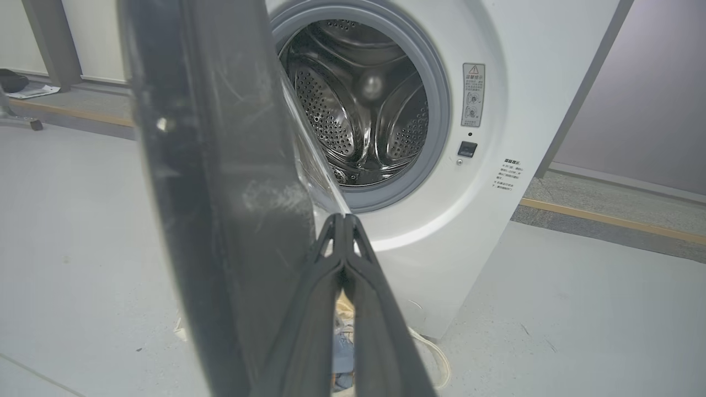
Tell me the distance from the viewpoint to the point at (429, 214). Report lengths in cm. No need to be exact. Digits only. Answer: 46
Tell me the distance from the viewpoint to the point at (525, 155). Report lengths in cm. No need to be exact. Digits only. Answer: 36
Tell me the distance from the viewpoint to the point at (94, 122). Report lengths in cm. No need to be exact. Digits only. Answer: 122
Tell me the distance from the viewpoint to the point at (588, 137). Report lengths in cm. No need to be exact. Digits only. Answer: 118
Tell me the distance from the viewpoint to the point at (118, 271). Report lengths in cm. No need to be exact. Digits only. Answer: 67
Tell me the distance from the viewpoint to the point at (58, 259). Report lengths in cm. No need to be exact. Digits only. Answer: 67
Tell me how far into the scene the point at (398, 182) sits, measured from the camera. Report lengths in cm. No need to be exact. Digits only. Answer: 45
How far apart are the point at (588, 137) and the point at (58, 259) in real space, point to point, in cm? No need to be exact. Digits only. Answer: 195
